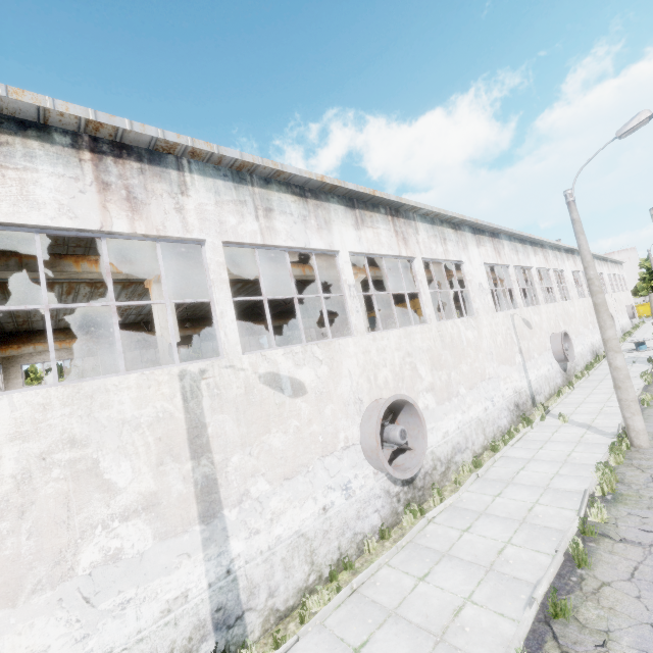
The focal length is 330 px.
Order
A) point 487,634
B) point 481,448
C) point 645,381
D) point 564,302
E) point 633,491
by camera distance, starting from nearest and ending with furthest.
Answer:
point 487,634 → point 633,491 → point 481,448 → point 645,381 → point 564,302

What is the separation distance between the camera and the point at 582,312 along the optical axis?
2798cm

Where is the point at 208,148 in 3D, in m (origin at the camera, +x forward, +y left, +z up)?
(7.14, 2.58, 3.90)

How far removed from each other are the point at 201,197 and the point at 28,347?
618 inches

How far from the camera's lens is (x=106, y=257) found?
5980mm

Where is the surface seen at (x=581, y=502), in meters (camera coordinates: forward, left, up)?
(8.15, -6.35, -4.39)

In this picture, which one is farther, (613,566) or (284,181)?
(284,181)

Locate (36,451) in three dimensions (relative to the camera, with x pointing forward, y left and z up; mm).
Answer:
(4762, 4233, -1823)

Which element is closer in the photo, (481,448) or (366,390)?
(366,390)

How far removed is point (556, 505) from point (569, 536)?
152cm

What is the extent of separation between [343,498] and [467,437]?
650 cm

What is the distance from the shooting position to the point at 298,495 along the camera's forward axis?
7.32m

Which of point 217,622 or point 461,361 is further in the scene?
point 461,361

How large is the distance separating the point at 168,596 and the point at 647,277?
91.3 meters

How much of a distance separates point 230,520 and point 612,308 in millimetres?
47712

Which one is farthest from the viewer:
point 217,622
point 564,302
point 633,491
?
point 564,302

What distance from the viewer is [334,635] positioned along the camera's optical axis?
5914 mm

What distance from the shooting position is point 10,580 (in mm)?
4355

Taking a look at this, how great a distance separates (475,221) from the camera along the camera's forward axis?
1594 centimetres

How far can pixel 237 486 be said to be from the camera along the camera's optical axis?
6.50m

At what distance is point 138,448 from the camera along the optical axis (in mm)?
5566

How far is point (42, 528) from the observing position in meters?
4.64

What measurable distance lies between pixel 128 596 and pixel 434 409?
9.32 metres
